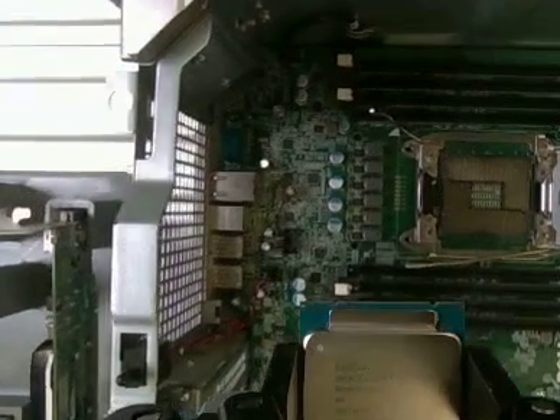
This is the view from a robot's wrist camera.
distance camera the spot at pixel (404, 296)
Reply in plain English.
I'd say 34.1 cm.
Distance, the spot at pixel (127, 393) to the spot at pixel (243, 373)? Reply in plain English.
approx 13.9 cm
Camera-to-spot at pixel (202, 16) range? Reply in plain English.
22.1 cm.
